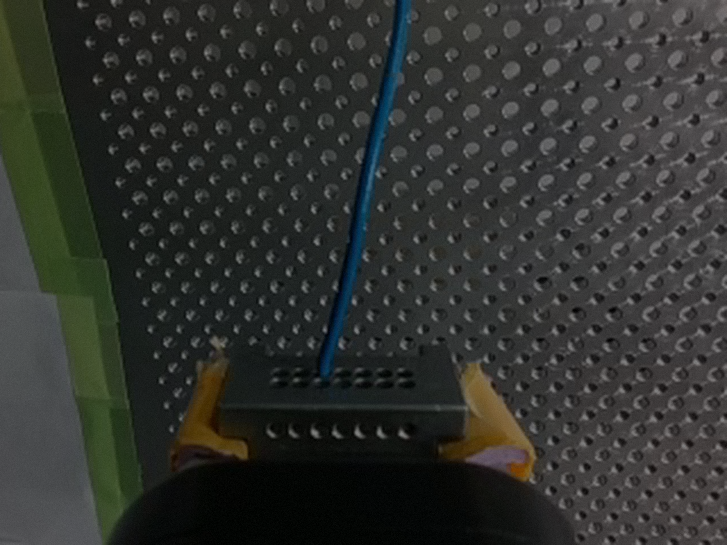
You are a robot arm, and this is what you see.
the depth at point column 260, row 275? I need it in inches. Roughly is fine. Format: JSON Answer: {"value_in": 17}
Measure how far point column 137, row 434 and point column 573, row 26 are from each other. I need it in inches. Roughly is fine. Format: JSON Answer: {"value_in": 15}
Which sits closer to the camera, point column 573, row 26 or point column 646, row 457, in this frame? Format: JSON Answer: {"value": "point column 573, row 26"}
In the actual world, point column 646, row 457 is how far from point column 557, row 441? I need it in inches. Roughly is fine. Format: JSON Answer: {"value_in": 2}
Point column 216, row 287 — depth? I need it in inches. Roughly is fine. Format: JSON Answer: {"value_in": 17}
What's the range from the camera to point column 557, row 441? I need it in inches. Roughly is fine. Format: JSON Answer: {"value_in": 18}
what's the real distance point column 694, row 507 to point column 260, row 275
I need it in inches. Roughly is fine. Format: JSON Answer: {"value_in": 13}
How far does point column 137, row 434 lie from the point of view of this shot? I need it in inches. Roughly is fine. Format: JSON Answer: {"value_in": 19}
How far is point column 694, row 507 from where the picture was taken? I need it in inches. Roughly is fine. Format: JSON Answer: {"value_in": 18}
